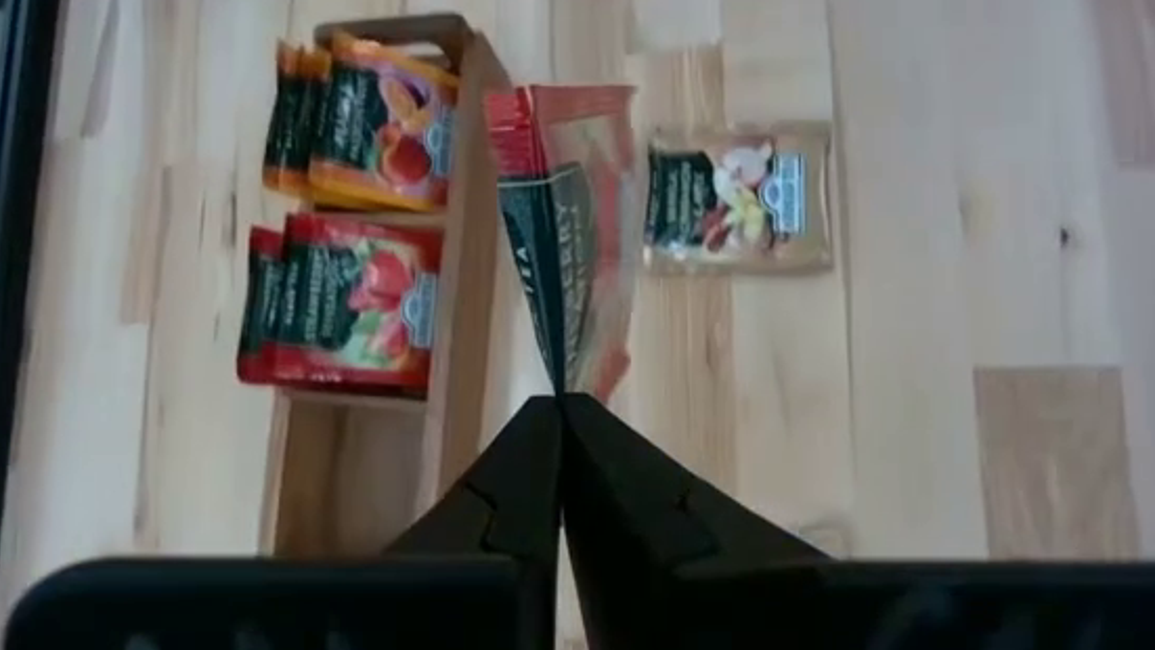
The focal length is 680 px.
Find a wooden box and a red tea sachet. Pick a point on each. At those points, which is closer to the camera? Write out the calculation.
Wooden box: pixel (367, 453), depth ≈ 32.0 cm
Red tea sachet: pixel (359, 279), depth ≈ 28.0 cm
Depths: 28.0 < 32.0
Closer: red tea sachet
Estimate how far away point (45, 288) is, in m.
0.402
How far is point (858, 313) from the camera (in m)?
0.273
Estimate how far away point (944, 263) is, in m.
0.266
